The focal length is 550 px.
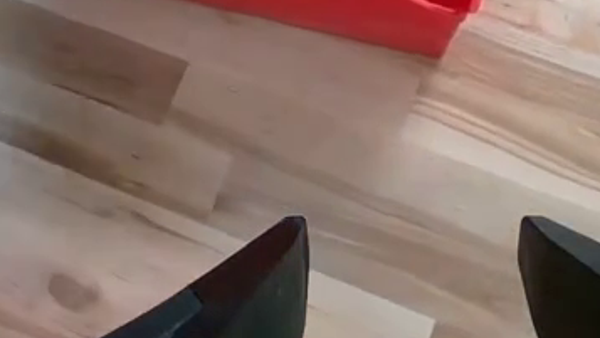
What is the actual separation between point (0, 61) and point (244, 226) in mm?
193

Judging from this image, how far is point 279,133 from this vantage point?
330 millimetres

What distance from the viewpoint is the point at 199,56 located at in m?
0.35

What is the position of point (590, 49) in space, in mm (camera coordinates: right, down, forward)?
(172, -71, 302)

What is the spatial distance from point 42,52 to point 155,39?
0.242 feet

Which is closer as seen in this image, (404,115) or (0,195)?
(404,115)

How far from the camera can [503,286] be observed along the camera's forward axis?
11.58 inches

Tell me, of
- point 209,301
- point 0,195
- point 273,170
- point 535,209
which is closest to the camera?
point 209,301

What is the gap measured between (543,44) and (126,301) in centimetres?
28.7

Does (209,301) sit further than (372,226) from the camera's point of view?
No

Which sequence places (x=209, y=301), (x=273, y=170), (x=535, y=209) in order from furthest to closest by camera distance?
1. (x=273, y=170)
2. (x=535, y=209)
3. (x=209, y=301)

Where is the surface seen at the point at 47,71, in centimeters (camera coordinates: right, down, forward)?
(-15.7, -6.2, 36.5)

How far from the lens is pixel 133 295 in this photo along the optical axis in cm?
33.3

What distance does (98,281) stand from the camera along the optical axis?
338 millimetres

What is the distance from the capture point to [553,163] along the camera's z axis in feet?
0.98

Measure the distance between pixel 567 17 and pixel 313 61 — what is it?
156 mm

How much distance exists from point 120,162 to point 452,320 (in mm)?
217

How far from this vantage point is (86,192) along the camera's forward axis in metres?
0.35

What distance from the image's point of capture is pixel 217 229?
0.33 meters

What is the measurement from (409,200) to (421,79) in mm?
73

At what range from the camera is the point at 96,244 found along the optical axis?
342 millimetres

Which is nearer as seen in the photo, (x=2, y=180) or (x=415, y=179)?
(x=415, y=179)

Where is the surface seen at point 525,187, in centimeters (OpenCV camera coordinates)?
(12.9, 1.1, 29.9)
